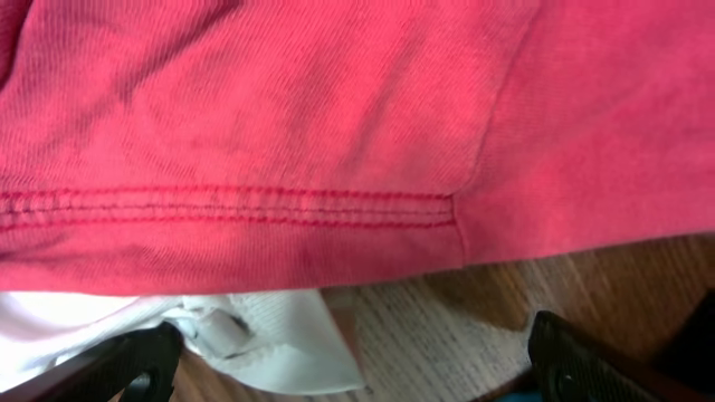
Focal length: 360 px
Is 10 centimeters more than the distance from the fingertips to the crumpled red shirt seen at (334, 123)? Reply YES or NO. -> YES
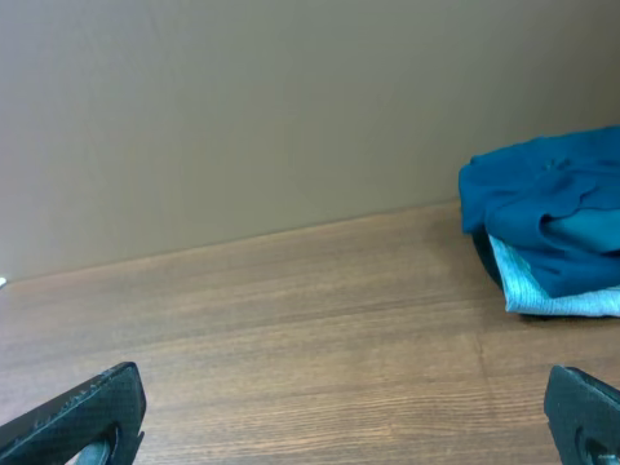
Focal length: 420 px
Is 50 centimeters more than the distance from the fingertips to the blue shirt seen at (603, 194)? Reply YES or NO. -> YES
